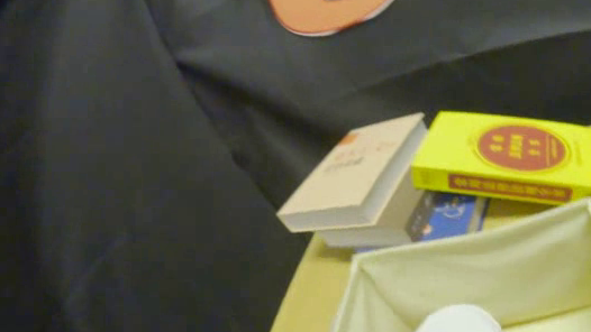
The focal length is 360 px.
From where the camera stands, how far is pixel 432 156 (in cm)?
44.3

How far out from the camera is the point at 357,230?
460mm

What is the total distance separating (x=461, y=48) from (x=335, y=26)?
25.7cm

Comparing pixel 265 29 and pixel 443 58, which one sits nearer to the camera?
pixel 443 58

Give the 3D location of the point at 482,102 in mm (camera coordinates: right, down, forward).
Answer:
(349, -152, 630)

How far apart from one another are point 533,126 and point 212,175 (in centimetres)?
69.1

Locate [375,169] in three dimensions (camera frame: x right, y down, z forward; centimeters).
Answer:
(11.0, 0.7, 48.8)

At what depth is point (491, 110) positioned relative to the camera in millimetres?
629

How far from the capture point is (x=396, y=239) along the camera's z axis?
0.441 metres

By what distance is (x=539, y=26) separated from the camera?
515mm

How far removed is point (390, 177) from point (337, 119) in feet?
1.101

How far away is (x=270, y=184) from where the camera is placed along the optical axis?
93.3cm

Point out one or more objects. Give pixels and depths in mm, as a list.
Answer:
- yellow book (516, 155): 398 mm
- tan book (353, 172): 528 mm
- small blue box (445, 214): 428 mm

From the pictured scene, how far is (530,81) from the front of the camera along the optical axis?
0.568 m

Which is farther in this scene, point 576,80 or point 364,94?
point 364,94

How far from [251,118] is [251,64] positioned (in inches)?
5.82

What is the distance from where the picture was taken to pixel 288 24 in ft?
2.390

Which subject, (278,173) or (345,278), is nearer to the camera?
(345,278)
